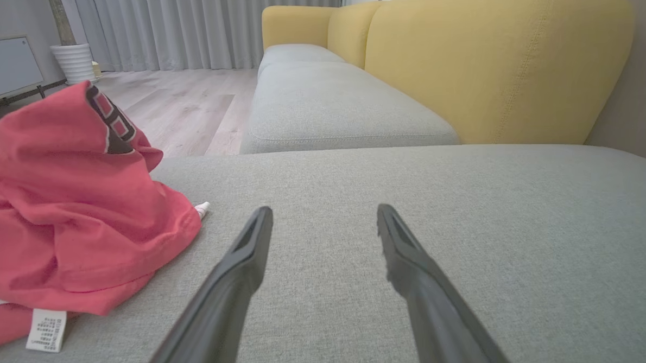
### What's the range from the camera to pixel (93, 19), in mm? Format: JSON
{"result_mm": 2961}

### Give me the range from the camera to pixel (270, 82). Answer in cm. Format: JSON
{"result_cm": 102.3}

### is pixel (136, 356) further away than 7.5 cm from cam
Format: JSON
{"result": true}

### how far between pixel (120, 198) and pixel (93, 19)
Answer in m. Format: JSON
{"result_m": 4.156}

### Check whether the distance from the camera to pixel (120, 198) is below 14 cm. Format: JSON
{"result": false}

